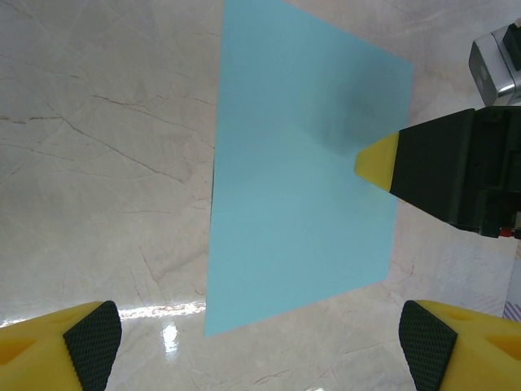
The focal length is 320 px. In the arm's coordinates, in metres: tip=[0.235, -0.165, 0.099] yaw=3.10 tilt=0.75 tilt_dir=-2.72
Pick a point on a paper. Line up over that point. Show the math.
Paper: at (301, 230)
Spot straight below the gripper: (148, 250)
Gap right in the image ~ 0.106 m
Gap up in the image ~ -0.007 m, ignoring height (the point only appears above the landing spot because of the viewpoint)
Image right, in the arm's axes = (cos(yaw), sin(yaw)) = (cos(3.10), sin(3.10)) = (-0.999, 0.042)
Image up, in the arm's axes = (-sin(yaw), cos(yaw)) = (-0.042, -0.999)
Move = gap right * image right + gap up * image up = 0.106 * (-0.999, 0.042) + (-0.007) * (-0.042, -0.999) = (-0.106, 0.011) m
Target = tip + move = (0.235, -0.165) + (-0.106, 0.011) = (0.129, -0.154) m
Length of the move = sqrt((-0.106)**2 + 0.011**2) = 0.107 m
Lined up already (within 0.02 m)? 0.107 >= 0.02, so no
